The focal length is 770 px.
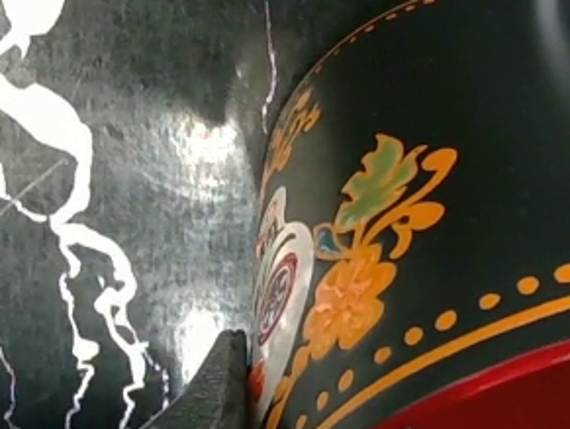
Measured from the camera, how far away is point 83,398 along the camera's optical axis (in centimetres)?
22.4

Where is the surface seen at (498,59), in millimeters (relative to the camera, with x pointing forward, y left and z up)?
(130, -36, 26)

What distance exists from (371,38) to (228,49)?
3.3cm

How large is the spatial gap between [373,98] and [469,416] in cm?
6.4

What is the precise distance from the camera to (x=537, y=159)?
0.10m

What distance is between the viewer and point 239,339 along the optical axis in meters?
0.14

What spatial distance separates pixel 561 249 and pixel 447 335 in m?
0.02

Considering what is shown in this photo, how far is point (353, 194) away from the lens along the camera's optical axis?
11.6 cm

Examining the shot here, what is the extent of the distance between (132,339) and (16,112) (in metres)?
0.07

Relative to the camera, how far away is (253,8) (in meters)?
0.17

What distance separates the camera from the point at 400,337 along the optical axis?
86 mm

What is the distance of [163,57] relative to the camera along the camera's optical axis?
17.2 cm

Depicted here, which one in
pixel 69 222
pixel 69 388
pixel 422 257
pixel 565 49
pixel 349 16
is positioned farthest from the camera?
pixel 69 388

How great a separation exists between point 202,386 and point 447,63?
69 mm

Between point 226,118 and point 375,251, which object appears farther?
point 226,118

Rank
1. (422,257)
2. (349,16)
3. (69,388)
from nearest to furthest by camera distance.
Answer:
(422,257) < (349,16) < (69,388)

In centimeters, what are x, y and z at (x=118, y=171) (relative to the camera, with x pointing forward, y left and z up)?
(18.6, 4.0, 1.0)

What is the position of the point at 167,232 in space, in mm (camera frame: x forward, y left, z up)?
(196, 30, -5)

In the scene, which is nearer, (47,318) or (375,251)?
(375,251)

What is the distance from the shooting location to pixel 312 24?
0.564 feet

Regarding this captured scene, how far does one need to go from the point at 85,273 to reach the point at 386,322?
129mm

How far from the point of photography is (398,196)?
10.8 centimetres

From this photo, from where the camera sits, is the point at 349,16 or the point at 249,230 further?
the point at 249,230
